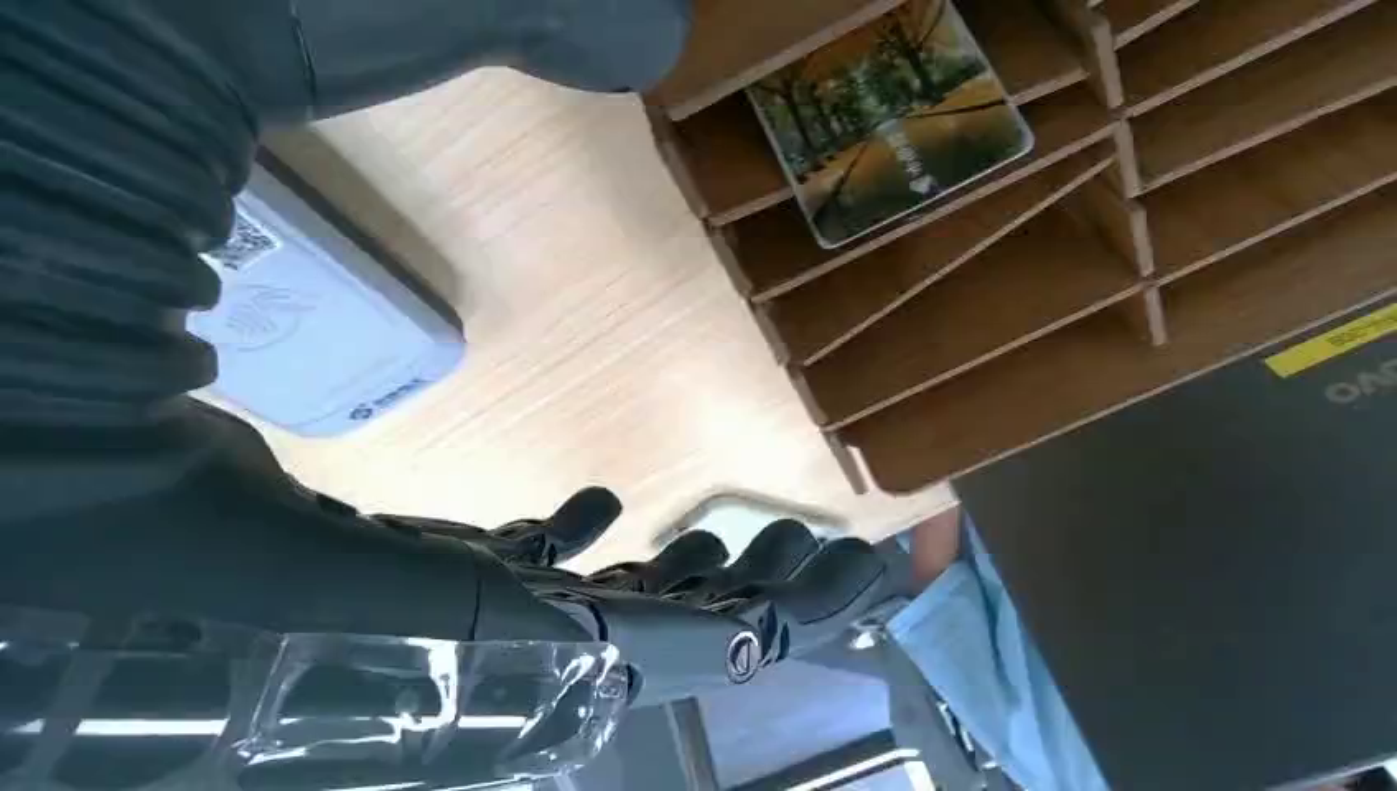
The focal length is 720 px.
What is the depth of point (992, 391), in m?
0.227
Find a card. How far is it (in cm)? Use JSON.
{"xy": [890, 114], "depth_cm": 17.8}
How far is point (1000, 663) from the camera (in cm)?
85.7
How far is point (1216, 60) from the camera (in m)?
0.175
